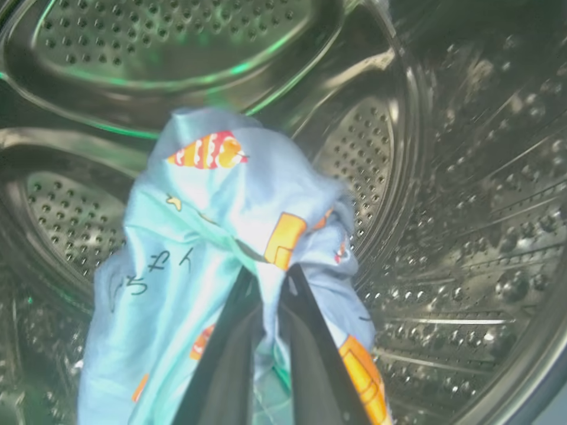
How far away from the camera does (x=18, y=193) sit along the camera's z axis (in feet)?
0.906

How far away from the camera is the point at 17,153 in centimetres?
26.8

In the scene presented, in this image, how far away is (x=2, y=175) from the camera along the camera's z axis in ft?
0.869

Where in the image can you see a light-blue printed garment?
(232, 195)

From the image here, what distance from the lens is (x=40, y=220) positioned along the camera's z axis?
0.952 feet

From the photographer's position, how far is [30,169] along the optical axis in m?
0.279

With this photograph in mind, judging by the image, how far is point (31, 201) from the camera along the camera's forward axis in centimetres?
28.5

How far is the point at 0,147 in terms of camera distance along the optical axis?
0.846ft
